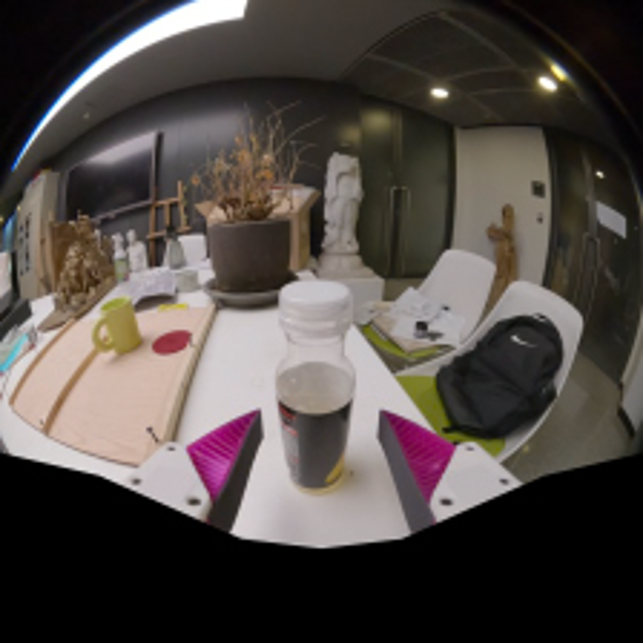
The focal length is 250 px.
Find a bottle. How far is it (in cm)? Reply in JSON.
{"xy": [317, 380], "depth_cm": 14.1}
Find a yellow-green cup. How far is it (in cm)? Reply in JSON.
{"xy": [116, 317], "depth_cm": 34.9}
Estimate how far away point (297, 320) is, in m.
0.125
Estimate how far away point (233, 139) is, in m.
2.015
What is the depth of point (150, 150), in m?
1.638
